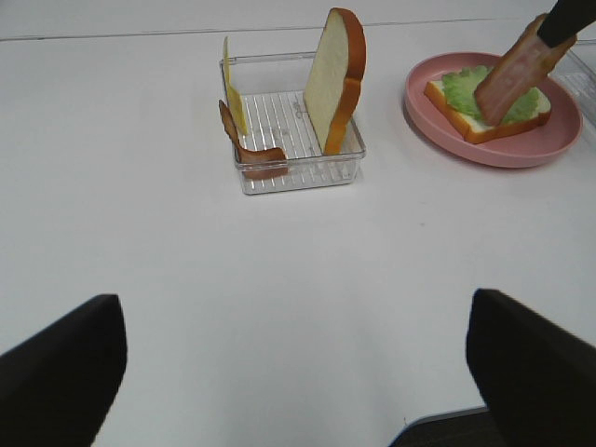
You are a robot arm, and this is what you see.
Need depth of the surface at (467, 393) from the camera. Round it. 14 in or so.
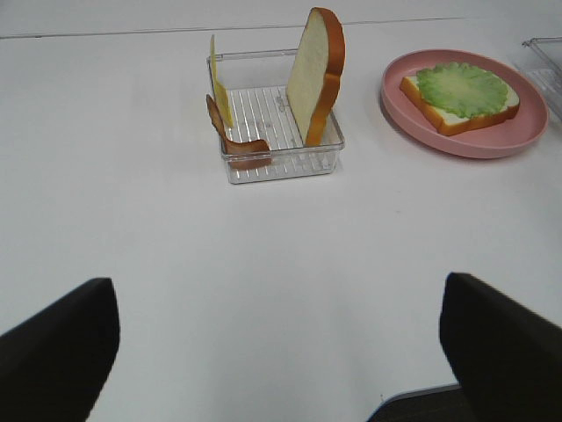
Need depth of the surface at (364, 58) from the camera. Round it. 26 in or so.
